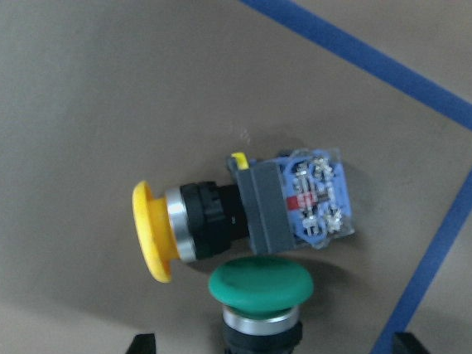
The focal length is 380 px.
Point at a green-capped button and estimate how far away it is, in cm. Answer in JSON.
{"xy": [253, 285], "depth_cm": 13.4}
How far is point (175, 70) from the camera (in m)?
0.156
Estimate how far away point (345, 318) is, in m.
0.176
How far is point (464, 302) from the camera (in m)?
0.180
